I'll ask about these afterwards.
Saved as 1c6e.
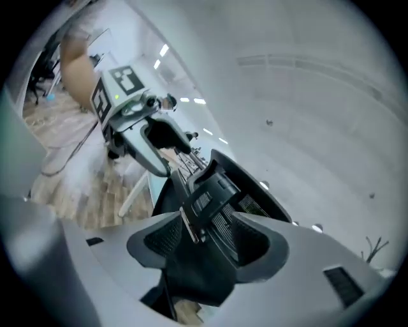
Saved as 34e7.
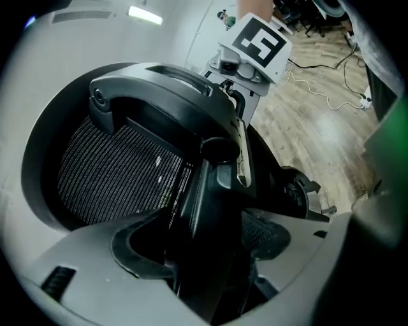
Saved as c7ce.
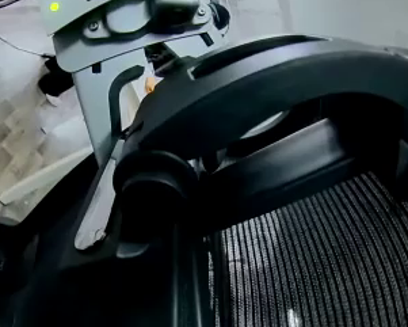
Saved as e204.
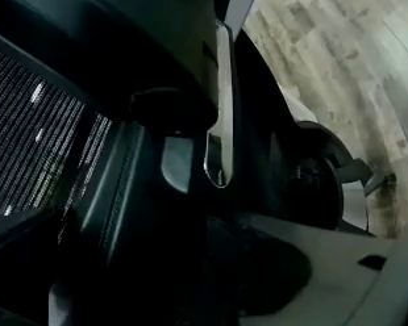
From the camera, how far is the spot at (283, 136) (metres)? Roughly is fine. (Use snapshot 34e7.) Its depth is about 1.29 metres.
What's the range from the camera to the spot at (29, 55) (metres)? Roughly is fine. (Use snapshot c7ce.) About 1.64 metres.
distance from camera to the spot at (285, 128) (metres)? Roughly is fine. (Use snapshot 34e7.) Its depth is about 1.27 metres.
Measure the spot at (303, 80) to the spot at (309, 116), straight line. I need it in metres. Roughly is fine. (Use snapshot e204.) approx 0.36 metres
